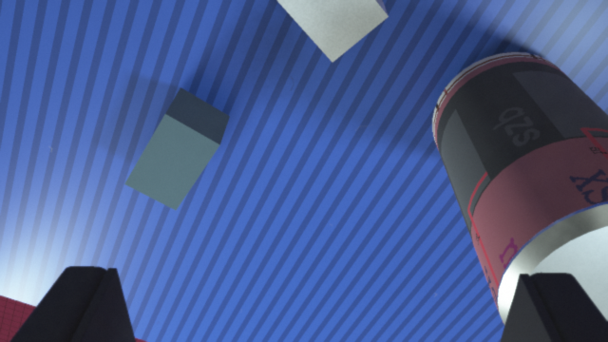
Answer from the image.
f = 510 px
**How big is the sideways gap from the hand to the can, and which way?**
Right: 0.067 m.

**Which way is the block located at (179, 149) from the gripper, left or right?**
Left.

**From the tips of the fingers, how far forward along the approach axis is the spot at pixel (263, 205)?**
0.170 m.

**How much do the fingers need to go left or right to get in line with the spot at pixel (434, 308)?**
Right: 0.077 m.

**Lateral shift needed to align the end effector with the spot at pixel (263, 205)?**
Left: 0.029 m.

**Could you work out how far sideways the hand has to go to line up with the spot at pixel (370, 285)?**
Right: 0.034 m.

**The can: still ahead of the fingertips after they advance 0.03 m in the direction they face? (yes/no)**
Yes.

